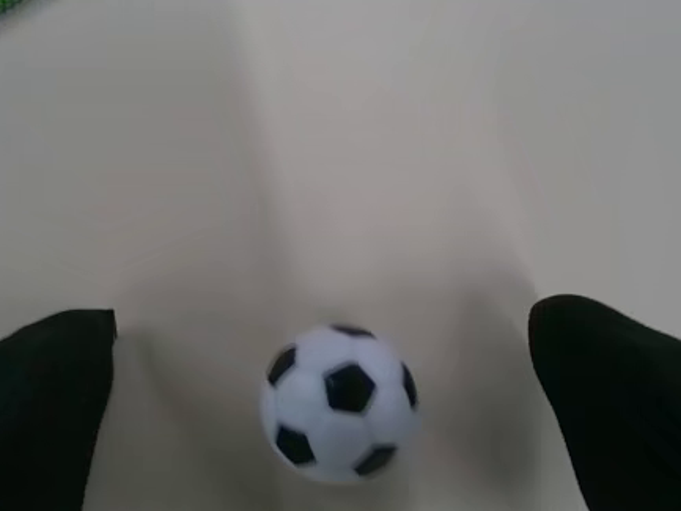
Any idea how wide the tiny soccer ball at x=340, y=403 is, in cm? 2.3
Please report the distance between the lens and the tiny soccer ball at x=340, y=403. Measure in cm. 8.9
